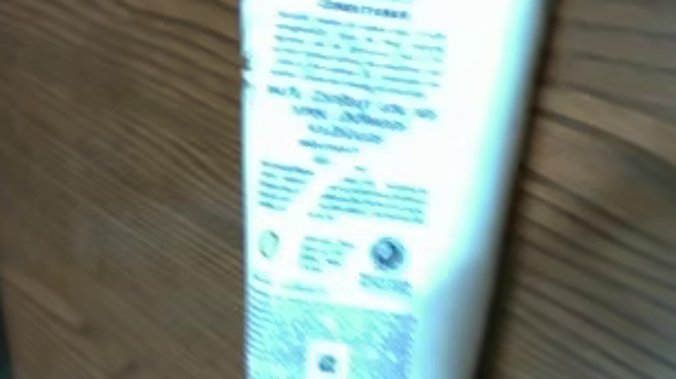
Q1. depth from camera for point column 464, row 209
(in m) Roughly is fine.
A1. 0.14 m

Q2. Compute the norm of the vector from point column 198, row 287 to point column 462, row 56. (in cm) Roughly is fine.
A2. 16 cm

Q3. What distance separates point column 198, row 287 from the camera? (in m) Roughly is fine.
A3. 0.27 m

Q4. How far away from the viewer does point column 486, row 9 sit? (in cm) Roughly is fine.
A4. 13 cm

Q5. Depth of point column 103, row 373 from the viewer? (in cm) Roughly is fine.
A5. 34 cm

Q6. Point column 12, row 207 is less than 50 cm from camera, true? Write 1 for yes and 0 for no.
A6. 1

